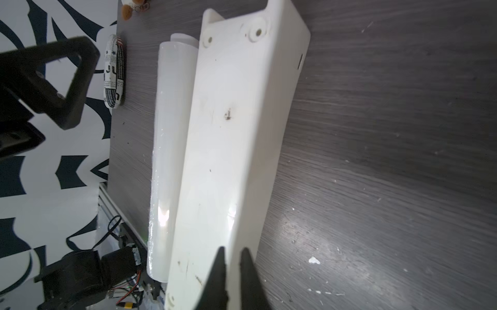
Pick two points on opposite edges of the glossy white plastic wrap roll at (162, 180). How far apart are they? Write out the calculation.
Real size ≈ 30.8 cm
Endpoints: (151, 277), (180, 33)
Size in the image = √((180 - 151)² + (277 - 33)²) = 246 px
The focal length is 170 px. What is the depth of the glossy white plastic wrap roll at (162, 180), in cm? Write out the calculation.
Depth = focal length × real size / size in the image = 170 × 30.8 / 246 = 21.3 cm
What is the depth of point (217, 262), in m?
0.08
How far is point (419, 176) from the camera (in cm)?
12.7
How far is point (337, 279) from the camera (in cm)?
16.4
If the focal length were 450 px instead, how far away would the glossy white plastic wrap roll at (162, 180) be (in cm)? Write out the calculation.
Depth = focal length × real size / size in the image = 450 × 30.8 / 246 = 56.3 cm
